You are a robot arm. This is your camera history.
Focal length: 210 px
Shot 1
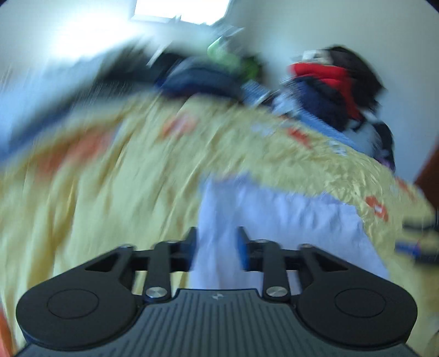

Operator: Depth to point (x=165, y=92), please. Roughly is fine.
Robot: 630 millimetres.
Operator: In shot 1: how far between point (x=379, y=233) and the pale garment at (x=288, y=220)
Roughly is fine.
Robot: 253 millimetres.
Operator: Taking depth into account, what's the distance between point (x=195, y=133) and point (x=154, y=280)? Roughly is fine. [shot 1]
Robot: 399 millimetres.
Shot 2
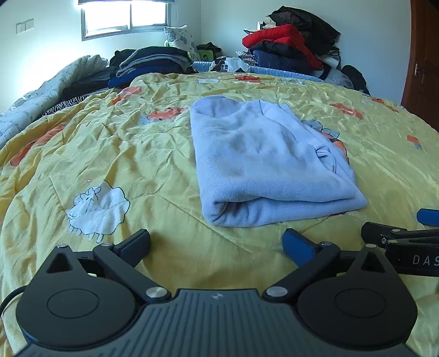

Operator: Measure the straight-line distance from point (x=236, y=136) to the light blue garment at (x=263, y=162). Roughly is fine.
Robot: 51 millimetres.
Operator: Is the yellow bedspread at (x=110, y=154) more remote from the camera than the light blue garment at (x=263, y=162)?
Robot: Yes.
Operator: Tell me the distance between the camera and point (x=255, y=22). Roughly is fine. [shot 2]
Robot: 1844 millimetres.
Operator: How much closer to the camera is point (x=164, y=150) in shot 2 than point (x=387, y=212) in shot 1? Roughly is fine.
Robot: 177 millimetres.
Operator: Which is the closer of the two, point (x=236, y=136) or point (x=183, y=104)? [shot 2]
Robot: Point (x=236, y=136).
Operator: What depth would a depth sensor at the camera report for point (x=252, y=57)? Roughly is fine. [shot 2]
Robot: 1441 millimetres.
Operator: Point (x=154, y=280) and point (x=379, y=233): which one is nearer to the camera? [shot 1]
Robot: Point (x=154, y=280).
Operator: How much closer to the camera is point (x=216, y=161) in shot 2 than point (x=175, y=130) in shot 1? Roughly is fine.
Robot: 252 millimetres.
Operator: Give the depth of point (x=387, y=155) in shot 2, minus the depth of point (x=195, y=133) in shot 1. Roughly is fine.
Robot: -186 millimetres.
